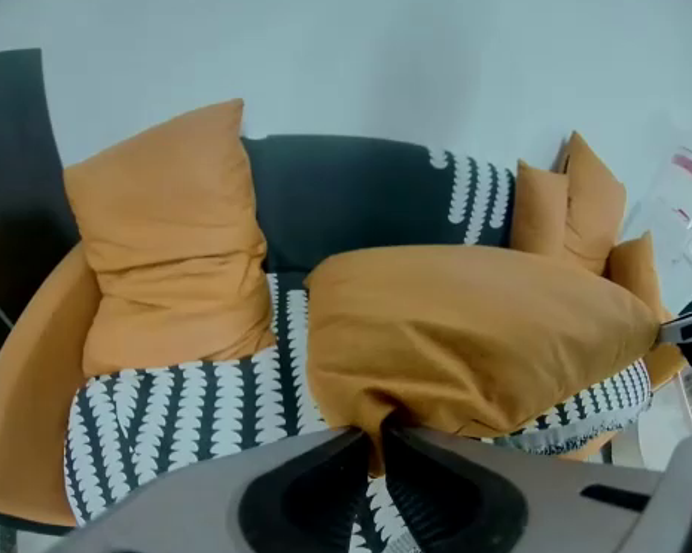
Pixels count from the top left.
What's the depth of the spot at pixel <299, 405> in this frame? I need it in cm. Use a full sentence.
The spot at pixel <299, 405> is at a depth of 28.1 centimeters.
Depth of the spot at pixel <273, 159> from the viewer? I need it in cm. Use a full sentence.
From the lens, the spot at pixel <273, 159> is about 42.6 centimeters away.
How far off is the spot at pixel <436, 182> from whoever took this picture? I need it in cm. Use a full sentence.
The camera is separated from the spot at pixel <436, 182> by 48.2 centimeters.
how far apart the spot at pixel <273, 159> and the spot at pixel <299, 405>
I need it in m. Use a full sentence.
Measured point to point, the spot at pixel <273, 159> and the spot at pixel <299, 405> are 0.444 meters apart.
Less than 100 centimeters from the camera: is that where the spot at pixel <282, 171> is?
yes
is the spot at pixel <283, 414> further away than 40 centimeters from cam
no
